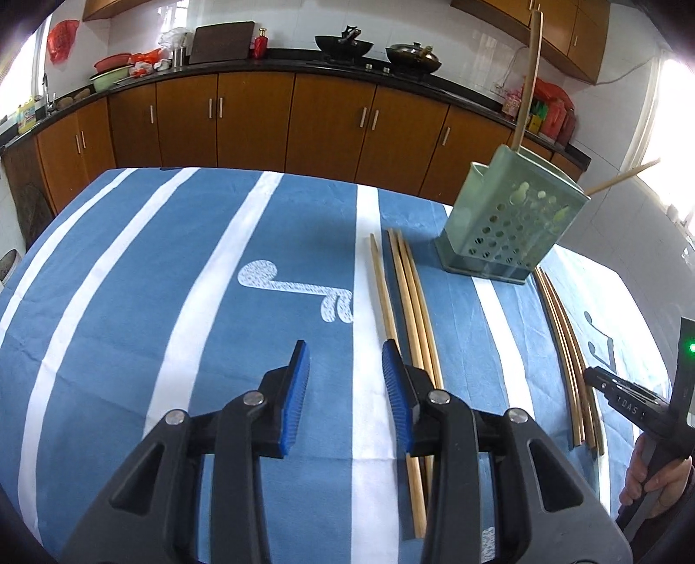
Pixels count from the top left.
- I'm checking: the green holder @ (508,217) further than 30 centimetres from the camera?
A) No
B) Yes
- A) No
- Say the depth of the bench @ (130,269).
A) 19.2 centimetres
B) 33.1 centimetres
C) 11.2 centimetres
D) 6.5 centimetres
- A) 19.2 centimetres
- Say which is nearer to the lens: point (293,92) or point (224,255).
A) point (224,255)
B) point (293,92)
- A) point (224,255)
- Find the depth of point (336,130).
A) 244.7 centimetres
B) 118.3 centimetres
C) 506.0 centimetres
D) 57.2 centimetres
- B) 118.3 centimetres
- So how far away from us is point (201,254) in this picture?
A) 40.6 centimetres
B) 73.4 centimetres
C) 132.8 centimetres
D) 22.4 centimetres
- D) 22.4 centimetres
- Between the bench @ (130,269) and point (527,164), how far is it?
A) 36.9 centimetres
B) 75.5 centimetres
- A) 36.9 centimetres
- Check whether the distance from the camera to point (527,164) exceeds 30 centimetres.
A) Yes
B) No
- B) No
